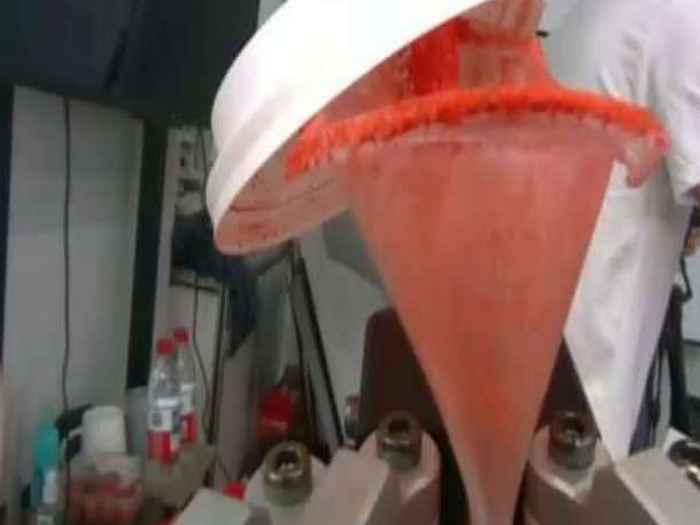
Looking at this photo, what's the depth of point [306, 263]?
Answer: 281.0 centimetres
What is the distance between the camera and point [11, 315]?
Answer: 93.4 centimetres
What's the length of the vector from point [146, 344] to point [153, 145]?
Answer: 34.5 centimetres
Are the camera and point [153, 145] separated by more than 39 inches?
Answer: Yes
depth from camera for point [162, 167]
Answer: 129.4 centimetres
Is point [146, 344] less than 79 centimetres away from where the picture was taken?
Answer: No
